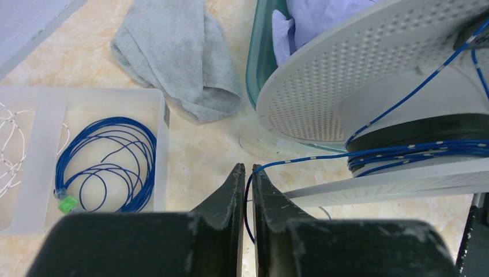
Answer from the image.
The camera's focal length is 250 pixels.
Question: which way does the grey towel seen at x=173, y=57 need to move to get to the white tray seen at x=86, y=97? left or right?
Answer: left

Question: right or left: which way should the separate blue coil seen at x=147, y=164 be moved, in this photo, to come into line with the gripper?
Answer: right

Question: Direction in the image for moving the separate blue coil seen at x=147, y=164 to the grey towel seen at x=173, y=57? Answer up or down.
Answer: up

